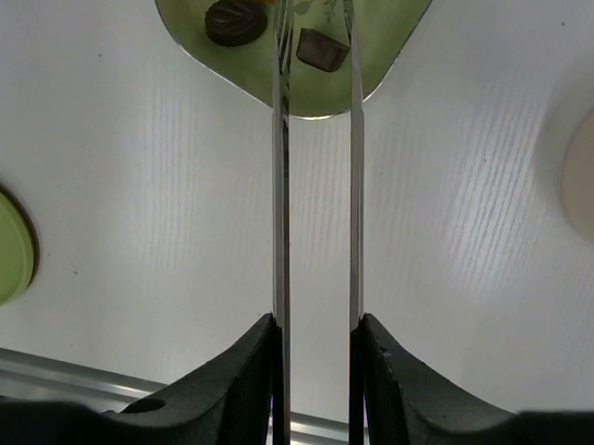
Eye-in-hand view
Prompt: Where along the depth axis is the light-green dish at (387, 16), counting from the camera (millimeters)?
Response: Approximately 246 millimeters.

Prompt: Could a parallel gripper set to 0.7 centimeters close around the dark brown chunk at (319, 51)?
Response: no

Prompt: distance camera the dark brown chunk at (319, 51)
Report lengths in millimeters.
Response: It's roughly 241 millimeters from the lens.

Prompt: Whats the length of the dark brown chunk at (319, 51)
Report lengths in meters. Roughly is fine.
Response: Approximately 0.03 meters.

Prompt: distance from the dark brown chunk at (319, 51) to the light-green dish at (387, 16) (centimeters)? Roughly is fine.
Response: 5 centimeters or so.

